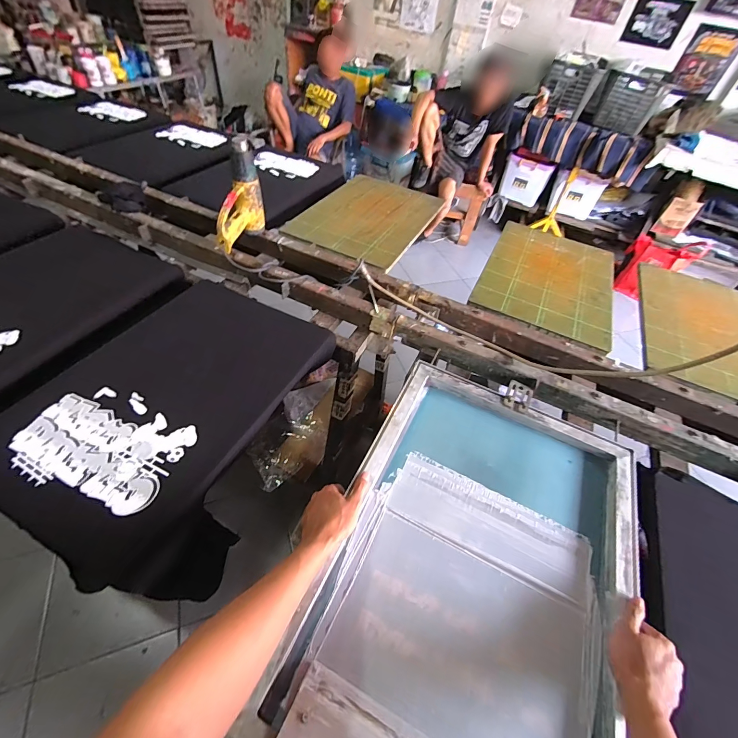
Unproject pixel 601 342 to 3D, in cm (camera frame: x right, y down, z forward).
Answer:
(66.1, -7.6, 101.1)

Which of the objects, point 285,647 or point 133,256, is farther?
point 133,256

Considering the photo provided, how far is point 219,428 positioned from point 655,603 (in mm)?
812

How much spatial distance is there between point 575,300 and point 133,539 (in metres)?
1.272

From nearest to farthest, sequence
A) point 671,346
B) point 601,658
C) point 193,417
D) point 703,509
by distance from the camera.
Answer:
point 601,658 < point 193,417 < point 703,509 < point 671,346

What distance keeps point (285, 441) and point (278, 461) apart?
99 millimetres

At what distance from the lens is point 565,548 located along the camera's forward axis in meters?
0.602

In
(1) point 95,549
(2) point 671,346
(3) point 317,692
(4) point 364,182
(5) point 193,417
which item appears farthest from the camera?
(4) point 364,182

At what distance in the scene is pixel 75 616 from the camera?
3.954 feet

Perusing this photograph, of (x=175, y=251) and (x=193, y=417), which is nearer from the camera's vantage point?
(x=193, y=417)

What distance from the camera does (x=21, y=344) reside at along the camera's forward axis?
2.576 feet

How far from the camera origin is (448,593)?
53.9 cm

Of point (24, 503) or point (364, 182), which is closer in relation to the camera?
point (24, 503)

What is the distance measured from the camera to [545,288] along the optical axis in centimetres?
115.3

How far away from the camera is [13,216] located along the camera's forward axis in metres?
1.204

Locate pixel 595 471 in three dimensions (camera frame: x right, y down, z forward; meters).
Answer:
(0.447, 0.203, 0.700)

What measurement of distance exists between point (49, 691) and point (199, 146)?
2.179 meters

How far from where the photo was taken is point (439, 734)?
43.5cm

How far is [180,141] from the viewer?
5.657ft

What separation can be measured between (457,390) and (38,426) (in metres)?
0.818

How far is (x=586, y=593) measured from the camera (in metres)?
0.564

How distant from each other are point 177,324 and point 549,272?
117.7cm

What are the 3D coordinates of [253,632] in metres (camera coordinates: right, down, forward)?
(-0.117, 0.266, 0.359)
